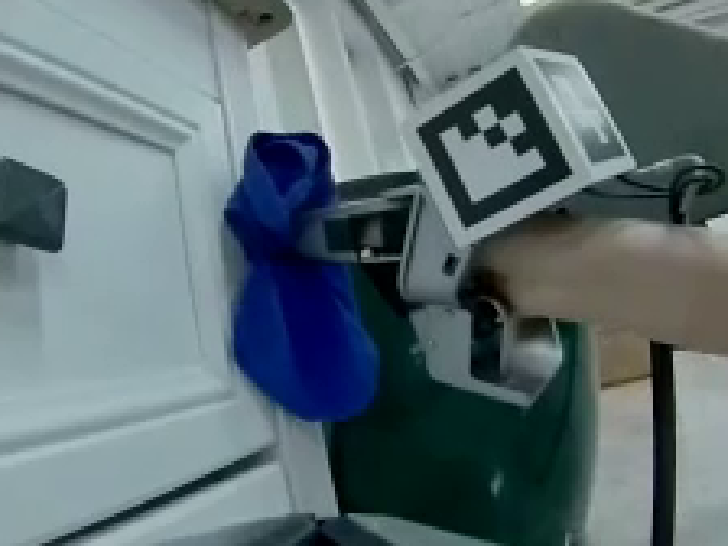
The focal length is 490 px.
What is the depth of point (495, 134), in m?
0.191
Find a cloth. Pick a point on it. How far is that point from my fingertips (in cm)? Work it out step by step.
Where the fingertips would meet: at (346, 507), depth: about 11.0 cm
Cloth: at (297, 303), depth: about 28.2 cm
Forward = object depth - fingertip depth = 28.2 - 11.0 = 17.2 cm
Right of the fingertips: about -1.7 cm
Down from the fingertips: about -4.1 cm
Straight-line distance = sqrt(forward^2 + right^2 + down^2) = sqrt(17.2^2 + (-1.7)^2 + (-4.1)^2) = 17.8 cm
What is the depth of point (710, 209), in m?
0.375
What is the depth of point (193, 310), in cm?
24.6
